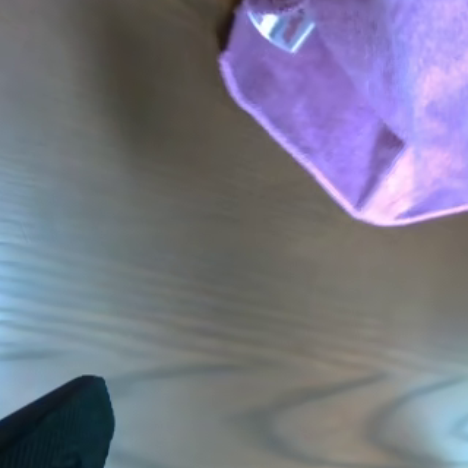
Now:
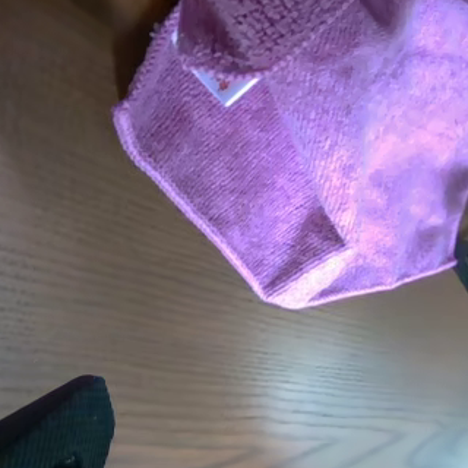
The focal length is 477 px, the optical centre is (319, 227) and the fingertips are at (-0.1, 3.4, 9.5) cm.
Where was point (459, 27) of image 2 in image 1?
out of view
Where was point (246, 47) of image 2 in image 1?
out of view
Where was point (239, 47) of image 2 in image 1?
out of view
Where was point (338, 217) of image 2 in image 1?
[401, 132]
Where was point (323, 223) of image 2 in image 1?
[388, 136]
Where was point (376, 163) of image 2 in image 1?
[428, 94]
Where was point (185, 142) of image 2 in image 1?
[272, 90]
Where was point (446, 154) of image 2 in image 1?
out of view
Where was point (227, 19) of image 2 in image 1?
out of view
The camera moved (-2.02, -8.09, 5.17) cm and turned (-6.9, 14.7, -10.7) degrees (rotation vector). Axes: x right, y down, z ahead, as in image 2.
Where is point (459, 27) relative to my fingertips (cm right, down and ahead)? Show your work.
In image 1: out of view, so can't triangulate
Depth by eye: about 21.2 cm
Right of the camera = (x - centre x) * depth / focal length = (459 - 319) * 21.2 / 477 = 6.2 cm
Down from the camera = (y - centre y) * depth / focal length = (27 - 227) * 21.2 / 477 = -8.9 cm
Offset = (right, down, depth) - fingertips = (6.2, -8.9, 21.2) - (-0.1, 3.4, 9.5) = (6.3, -12.3, 11.7) cm
Is that point where the fingertips would close? no
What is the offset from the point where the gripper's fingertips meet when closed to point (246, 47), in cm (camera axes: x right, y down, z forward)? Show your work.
In image 1: out of view, so can't triangulate
Depth by eye: about 12.6 cm
Right of the camera = (x - centre x) * depth / focal length = (246 - 319) * 12.6 / 477 = -1.9 cm
Down from the camera = (y - centre y) * depth / focal length = (47 - 227) * 12.6 / 477 = -4.8 cm
Offset = (right, down, depth) - fingertips = (-1.9, -4.8, 12.6) - (-0.1, 3.4, 9.5) = (-1.8, -8.2, 3.1) cm
Is that point where the fingertips would close? no
